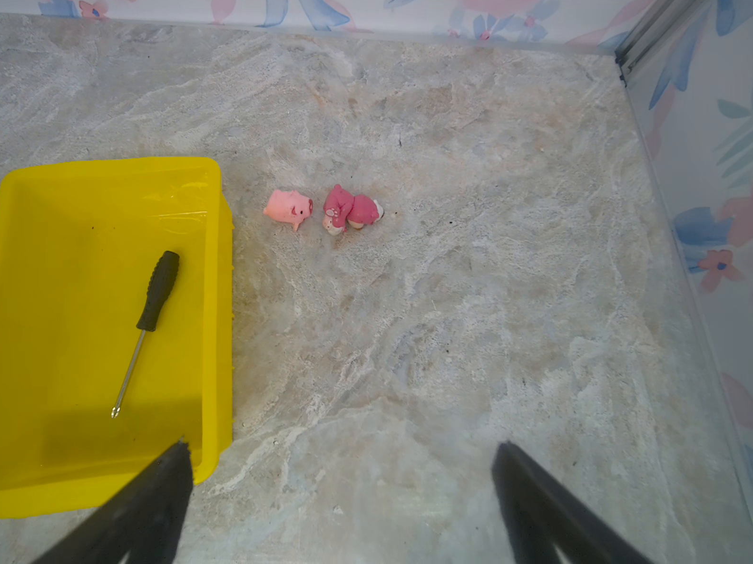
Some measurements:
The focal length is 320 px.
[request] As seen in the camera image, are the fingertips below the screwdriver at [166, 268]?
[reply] yes
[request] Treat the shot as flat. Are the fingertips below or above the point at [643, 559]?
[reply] above
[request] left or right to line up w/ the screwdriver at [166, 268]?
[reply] left
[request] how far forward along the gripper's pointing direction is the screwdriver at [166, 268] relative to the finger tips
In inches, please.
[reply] approx. 8.6 in
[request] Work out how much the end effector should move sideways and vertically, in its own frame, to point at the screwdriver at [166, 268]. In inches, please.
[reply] left by 6.6 in, down by 1.7 in
